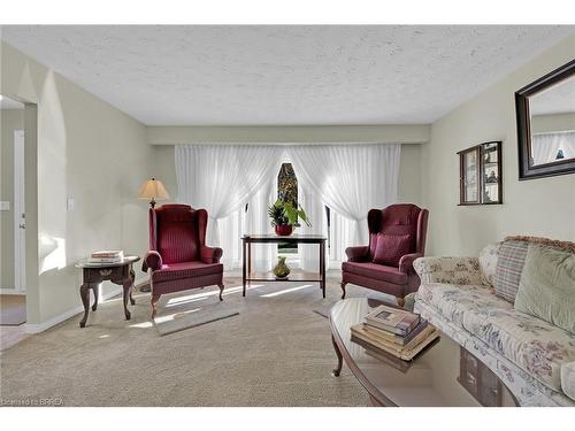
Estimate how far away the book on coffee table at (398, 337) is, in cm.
149.0
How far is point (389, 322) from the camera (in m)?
1.54
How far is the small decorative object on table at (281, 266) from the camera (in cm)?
387.7
